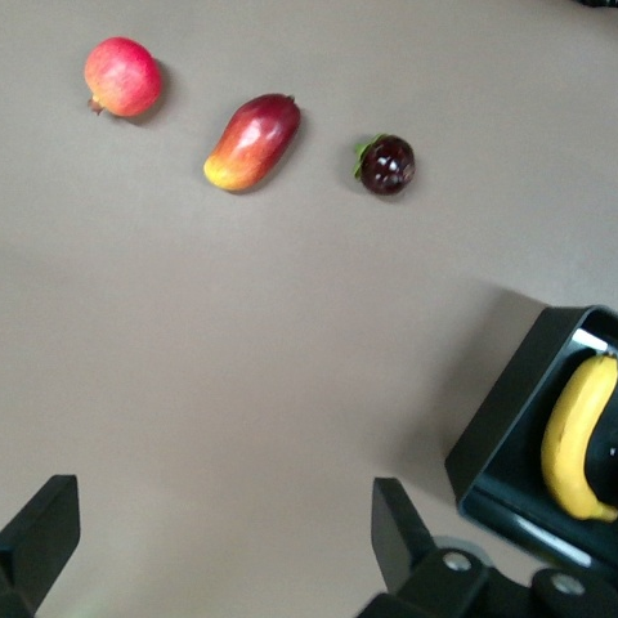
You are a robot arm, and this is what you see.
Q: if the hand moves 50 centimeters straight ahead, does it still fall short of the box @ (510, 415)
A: no
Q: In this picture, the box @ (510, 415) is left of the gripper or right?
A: right
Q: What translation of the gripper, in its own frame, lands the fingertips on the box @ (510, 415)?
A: right: 26.2 centimeters, down: 6.6 centimeters, forward: 32.4 centimeters
